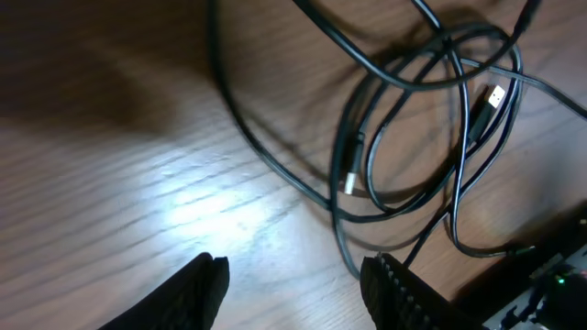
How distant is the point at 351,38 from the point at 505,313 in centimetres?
30.2

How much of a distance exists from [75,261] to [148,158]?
0.195ft

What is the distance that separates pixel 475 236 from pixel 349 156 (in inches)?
6.83

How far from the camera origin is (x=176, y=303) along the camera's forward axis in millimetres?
68

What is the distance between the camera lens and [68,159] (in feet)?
0.397

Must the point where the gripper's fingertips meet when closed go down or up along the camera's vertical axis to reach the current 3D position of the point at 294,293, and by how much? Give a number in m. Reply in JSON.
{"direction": "down", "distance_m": 0.053}

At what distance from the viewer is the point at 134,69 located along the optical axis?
0.120 m

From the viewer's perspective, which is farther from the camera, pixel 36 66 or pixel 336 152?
pixel 336 152

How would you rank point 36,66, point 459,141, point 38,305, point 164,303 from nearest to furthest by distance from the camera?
point 164,303 < point 36,66 < point 38,305 < point 459,141

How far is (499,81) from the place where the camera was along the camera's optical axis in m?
0.208

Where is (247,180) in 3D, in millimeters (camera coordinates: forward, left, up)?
(156, 25, -8)

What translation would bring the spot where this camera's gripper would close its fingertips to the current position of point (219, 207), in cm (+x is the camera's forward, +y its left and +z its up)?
(6.0, 3.9, 1.2)

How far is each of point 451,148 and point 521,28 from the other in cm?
8.4

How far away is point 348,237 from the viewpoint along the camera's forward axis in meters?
0.202

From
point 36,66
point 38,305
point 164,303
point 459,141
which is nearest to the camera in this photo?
point 164,303

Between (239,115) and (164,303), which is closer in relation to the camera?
(164,303)

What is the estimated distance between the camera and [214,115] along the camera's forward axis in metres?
0.138

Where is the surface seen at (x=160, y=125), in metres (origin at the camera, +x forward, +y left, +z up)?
(0.131, 0.060, 0.018)

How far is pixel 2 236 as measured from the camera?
4.77 inches

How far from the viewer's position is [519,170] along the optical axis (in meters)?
0.258

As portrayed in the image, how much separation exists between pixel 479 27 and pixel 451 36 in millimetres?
22

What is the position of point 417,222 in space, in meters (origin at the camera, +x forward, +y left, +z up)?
(0.226, -0.093, -0.043)

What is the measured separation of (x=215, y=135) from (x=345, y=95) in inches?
2.84

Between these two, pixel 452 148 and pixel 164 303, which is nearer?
pixel 164 303

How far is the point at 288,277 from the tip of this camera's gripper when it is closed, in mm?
105

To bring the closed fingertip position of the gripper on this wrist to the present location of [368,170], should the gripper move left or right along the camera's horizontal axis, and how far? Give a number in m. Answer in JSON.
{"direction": "right", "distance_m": 0.045}

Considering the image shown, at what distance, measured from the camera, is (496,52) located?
19.7 cm
